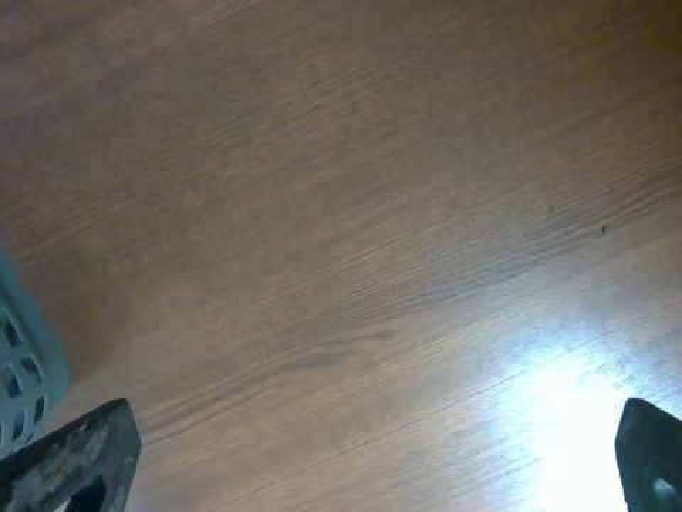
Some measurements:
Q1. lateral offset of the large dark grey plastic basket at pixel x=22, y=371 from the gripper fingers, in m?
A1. 0.241 left

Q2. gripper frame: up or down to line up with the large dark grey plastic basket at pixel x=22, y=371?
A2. down

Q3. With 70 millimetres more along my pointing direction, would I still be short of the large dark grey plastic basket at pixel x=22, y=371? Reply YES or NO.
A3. YES

